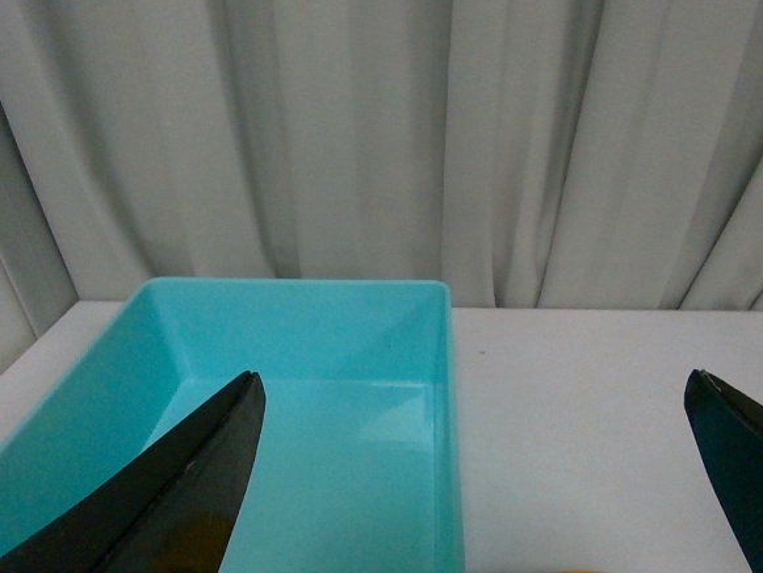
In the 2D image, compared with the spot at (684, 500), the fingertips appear higher.
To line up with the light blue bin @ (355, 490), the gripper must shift left.
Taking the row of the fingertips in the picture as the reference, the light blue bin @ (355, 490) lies below it.
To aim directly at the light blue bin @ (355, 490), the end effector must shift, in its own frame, down.
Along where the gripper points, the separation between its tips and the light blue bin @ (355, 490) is 160 mm.
